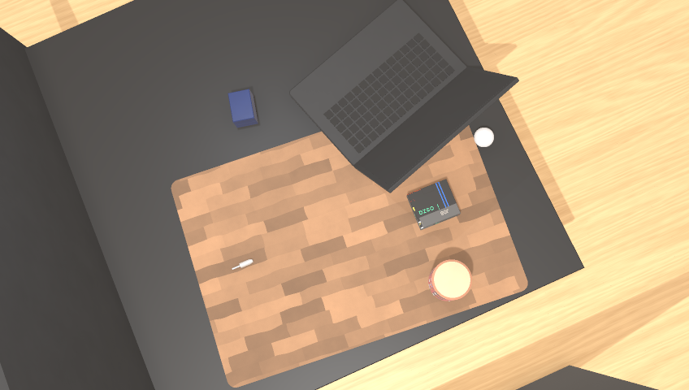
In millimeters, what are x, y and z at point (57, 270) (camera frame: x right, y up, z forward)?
(-485, -128, 1204)

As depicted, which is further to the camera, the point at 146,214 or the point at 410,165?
the point at 146,214

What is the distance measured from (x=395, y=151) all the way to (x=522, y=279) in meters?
0.36

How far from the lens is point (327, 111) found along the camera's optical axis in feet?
4.81

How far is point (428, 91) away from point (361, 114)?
14.5 cm

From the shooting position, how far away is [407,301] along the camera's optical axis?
140.7 centimetres

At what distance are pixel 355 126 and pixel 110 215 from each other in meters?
0.54

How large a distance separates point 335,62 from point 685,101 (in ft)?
3.81

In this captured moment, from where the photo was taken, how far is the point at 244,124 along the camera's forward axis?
4.833 ft

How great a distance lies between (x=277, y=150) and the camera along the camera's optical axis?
4.829 feet

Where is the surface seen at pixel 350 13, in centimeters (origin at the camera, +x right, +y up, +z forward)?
(1.3, 38.6, 151.5)

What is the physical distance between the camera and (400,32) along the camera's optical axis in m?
1.49

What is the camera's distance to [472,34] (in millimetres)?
2131

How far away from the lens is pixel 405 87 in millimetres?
1466

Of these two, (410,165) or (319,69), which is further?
(319,69)

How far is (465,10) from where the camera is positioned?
2145 millimetres

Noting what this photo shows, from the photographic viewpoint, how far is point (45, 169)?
53.21 inches

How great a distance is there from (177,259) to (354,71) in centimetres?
53.1

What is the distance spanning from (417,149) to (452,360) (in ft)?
2.85

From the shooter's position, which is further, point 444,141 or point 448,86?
point 448,86

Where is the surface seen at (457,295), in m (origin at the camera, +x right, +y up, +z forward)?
(0.205, -0.182, 1.296)
